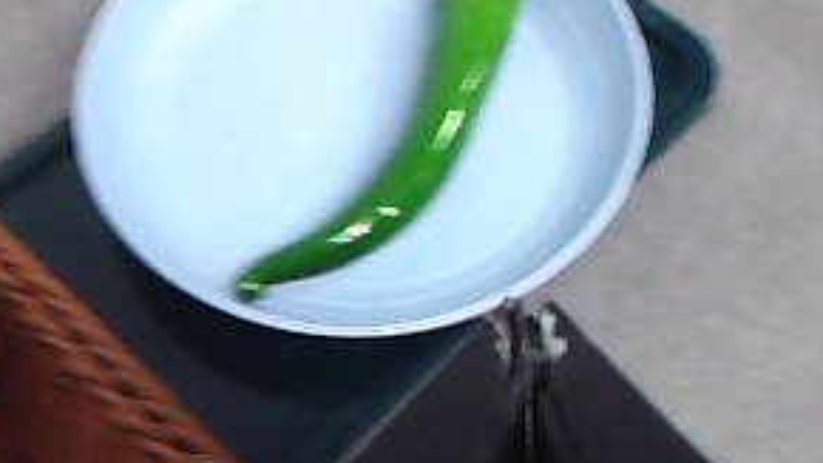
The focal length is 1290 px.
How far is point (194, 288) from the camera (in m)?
0.418
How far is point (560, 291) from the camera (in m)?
0.449
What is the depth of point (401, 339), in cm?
43.4
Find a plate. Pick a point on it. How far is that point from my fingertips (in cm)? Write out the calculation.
Where the fingertips would meet: at (528, 347), depth ≈ 13.3 cm
Plate: at (253, 63), depth ≈ 49.5 cm
Forward = object depth − fingertip depth = 49.5 − 13.3 = 36.2 cm
Right of the fingertips ≈ -10.6 cm
Down from the fingertips ≈ -3.6 cm
Straight-line distance = √(forward² + right² + down²) = √(36.2² + (-10.6)² + (-3.6)²) = 37.9 cm
